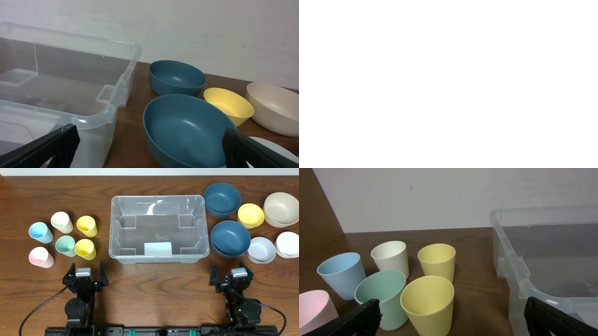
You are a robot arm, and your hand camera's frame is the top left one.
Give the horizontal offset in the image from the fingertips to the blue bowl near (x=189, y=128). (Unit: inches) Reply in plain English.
With respect to the gripper tips, the lateral displacement of the blue bowl near (x=189, y=128) is 3.6 in right.
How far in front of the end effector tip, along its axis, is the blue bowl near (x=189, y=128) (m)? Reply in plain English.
Measured along the approach axis, the fingertips are short of the blue bowl near (x=189, y=128) by 0.192 m.
